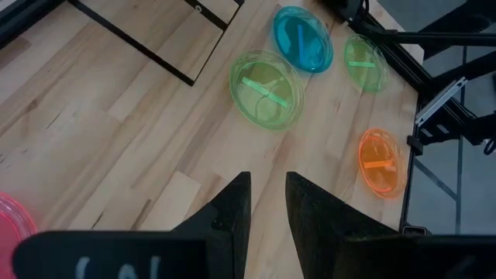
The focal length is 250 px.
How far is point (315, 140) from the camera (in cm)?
49.0
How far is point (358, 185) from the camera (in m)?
0.515
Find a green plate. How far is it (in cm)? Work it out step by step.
Location: (266, 87)
Edges: (236, 59), (296, 119)
Apparent size = sqrt((296 - 236)^2 + (119 - 59)^2) = 85 px
Actual size: about 15.6 cm
Distance = focal length * actual size / apparent size = 250 * 15.6 / 85 = 45.9 cm
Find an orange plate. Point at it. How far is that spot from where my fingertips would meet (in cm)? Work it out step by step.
Where the fingertips would meet: at (272, 185), depth: about 11.0 cm
Orange plate: at (381, 162), depth: about 56.2 cm
Forward = object depth - fingertip depth = 56.2 - 11.0 = 45.2 cm
Right of the fingertips: about 28.7 cm
Down from the fingertips: about 2.7 cm
Straight-line distance = sqrt(forward^2 + right^2 + down^2) = sqrt(45.2^2 + 28.7^2 + 2.7^2) = 53.6 cm
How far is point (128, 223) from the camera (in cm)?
31.3
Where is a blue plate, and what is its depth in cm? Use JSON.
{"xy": [300, 32], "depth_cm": 54.1}
